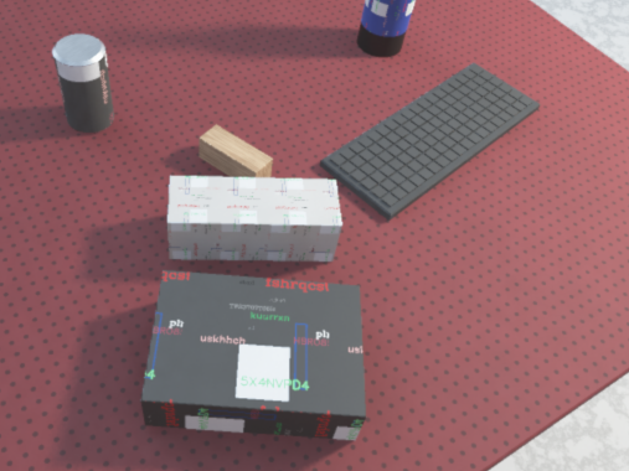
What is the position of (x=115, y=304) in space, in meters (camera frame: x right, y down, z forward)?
(-0.231, 0.080, 0.767)

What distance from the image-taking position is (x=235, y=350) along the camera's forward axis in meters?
0.683

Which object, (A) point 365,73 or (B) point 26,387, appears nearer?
(B) point 26,387

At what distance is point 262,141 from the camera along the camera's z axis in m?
0.967

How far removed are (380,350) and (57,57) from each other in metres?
0.542

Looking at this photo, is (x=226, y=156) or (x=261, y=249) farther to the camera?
(x=226, y=156)

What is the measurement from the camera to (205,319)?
701mm

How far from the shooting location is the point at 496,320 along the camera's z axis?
2.711 feet

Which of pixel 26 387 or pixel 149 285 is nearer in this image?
pixel 26 387

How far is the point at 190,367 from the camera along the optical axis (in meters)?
0.664

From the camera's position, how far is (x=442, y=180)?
0.958 m

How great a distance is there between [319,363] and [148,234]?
293 millimetres

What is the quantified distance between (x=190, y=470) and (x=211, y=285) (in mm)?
193

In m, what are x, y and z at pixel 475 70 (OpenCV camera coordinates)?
(0.256, -0.264, 1.107)

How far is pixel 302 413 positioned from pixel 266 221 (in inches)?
9.22

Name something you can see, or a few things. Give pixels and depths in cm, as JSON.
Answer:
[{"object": "block", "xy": [233, 155], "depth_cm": 89.1}, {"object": "can", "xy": [84, 82], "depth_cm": 86.2}, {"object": "box", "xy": [256, 356], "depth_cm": 68.2}]

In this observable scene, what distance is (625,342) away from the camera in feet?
2.727

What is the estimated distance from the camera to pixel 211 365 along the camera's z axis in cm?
66.9
